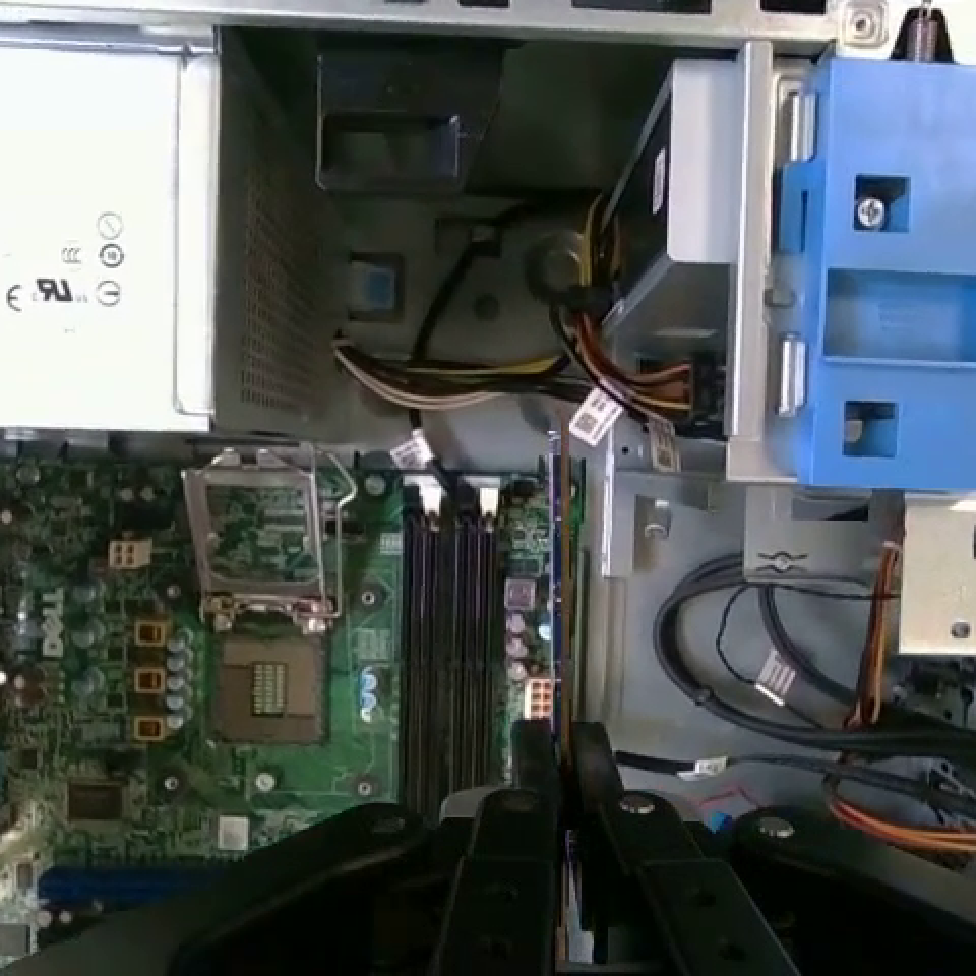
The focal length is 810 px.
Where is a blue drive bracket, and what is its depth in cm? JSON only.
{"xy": [899, 218], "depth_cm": 15.5}
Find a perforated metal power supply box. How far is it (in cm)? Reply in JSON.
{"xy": [94, 234], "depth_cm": 16.1}
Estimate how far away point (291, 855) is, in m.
0.097
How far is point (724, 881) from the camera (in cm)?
9.3
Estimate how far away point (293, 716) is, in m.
0.307
